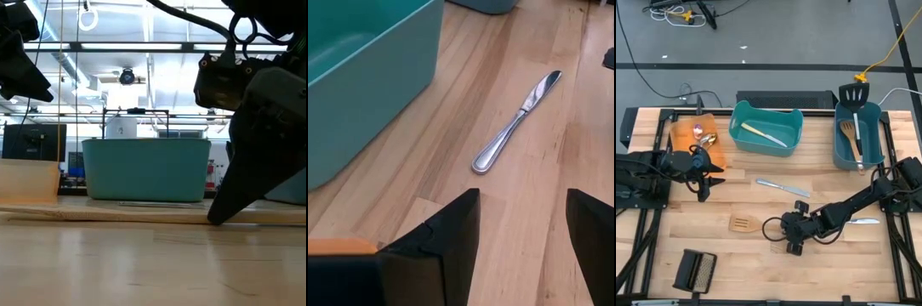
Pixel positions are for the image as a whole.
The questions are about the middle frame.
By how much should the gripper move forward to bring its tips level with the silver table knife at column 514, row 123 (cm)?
23.2 cm.
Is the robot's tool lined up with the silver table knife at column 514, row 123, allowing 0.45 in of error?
No.
